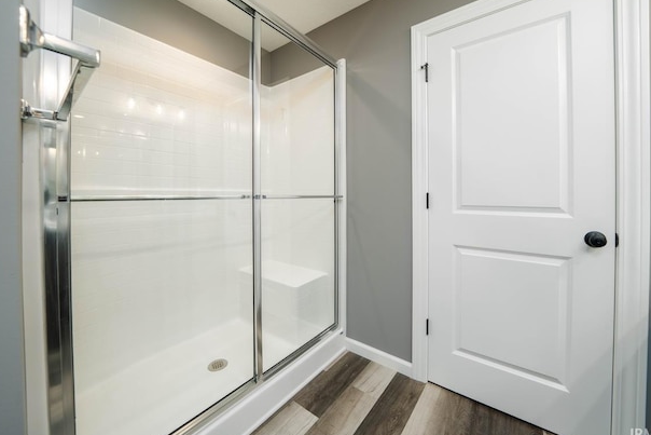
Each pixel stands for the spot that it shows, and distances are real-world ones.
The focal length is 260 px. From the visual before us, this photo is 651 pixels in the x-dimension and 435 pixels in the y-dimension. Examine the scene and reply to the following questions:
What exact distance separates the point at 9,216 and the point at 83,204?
127 cm

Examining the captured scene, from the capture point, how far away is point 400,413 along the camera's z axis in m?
1.30

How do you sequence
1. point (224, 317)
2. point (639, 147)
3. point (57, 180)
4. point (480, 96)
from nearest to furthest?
point (57, 180), point (639, 147), point (480, 96), point (224, 317)

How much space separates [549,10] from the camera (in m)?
1.12

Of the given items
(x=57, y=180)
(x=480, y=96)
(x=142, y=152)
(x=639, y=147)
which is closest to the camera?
(x=57, y=180)

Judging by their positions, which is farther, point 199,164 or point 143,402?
point 199,164

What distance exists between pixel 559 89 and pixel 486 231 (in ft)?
2.26

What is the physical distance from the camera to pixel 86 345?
4.43 feet

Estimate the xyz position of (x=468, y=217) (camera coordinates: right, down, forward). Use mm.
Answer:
(746, 0, 1357)

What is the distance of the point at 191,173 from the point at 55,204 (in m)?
1.10

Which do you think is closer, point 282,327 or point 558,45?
point 558,45

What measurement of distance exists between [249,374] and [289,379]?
22 cm

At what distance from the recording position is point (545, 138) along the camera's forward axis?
1.15 m

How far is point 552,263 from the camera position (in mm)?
1169

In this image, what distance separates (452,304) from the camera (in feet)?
4.66

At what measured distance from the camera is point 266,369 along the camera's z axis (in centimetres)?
139

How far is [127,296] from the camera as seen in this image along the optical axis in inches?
61.4

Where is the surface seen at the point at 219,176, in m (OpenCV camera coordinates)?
(-0.76, -0.29, 1.90)

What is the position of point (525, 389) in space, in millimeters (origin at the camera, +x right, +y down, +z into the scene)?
(947, 812, 1233)

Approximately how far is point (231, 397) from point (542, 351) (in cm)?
144

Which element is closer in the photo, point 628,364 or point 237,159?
point 628,364

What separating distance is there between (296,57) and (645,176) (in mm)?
1974

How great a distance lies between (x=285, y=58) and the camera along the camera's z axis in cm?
194
